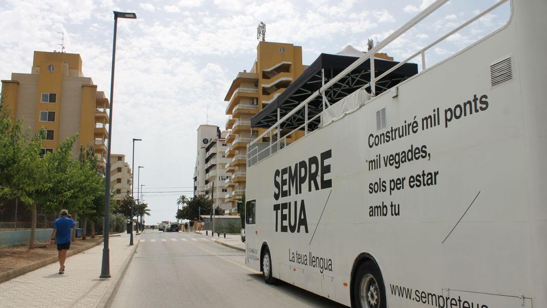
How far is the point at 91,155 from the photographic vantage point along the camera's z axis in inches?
1574

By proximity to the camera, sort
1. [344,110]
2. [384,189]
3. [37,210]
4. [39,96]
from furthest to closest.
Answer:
[39,96] → [37,210] → [344,110] → [384,189]

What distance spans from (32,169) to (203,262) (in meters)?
7.97

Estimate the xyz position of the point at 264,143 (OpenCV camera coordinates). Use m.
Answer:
(-0.29, -0.35, 14.65)

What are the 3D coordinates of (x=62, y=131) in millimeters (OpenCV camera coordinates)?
(-29295, -3097, 63000)

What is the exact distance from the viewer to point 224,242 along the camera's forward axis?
36.8m

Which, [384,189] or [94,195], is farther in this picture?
[94,195]

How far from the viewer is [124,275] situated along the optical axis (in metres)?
15.5

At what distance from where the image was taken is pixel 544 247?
4.07m

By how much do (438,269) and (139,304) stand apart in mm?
6895

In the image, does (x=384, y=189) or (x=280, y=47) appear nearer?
(x=384, y=189)

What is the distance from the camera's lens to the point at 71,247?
2534cm

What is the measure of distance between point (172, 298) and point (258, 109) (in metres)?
68.4

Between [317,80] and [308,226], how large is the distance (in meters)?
3.94

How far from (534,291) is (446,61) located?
8.94 ft

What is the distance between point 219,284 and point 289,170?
4106 millimetres

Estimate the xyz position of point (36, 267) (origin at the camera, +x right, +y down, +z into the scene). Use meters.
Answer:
(-7.93, 3.80, 15.20)

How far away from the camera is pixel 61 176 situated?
2272cm

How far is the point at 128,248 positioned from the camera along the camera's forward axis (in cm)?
2898

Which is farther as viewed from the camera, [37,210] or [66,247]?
[37,210]

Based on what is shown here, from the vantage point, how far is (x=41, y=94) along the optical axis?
6244cm

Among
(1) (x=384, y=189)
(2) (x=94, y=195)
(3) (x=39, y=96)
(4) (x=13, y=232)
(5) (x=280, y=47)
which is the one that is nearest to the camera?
(1) (x=384, y=189)

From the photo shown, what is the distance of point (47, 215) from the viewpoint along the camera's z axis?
28891mm
